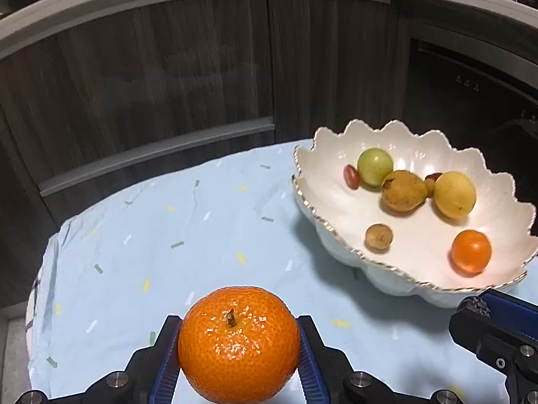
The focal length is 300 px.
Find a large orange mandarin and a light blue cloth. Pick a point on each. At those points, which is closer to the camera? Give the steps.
Large orange mandarin: pixel (240, 334), depth ≈ 9.5 cm
Light blue cloth: pixel (175, 237), depth ≈ 32.6 cm
Depths: 9.5 < 32.6
Closer to the camera: large orange mandarin
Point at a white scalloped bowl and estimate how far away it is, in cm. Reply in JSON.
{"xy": [416, 265], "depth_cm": 25.8}
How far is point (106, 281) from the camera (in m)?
0.285
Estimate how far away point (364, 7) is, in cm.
51.9
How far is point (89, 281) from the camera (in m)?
0.286
